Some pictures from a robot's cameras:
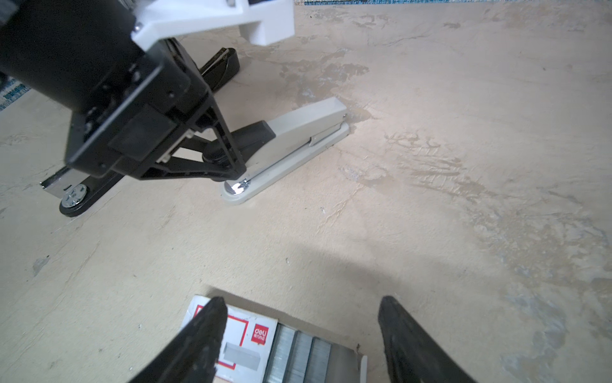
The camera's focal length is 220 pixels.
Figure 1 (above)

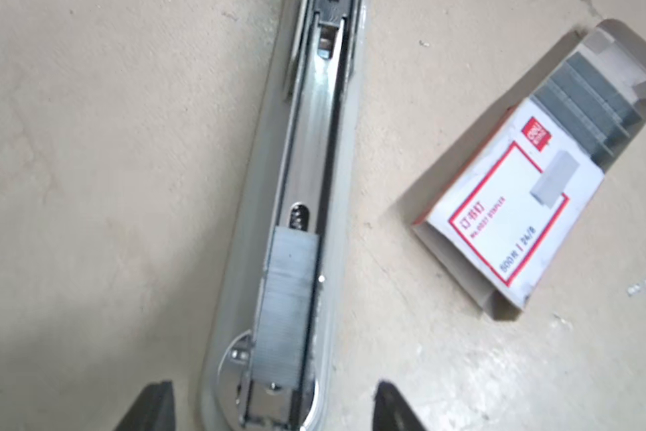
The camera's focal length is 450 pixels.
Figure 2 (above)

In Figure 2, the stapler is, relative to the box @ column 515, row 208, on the left.
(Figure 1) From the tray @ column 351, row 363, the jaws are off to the left as seen in the photo.
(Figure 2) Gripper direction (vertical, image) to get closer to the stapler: up.
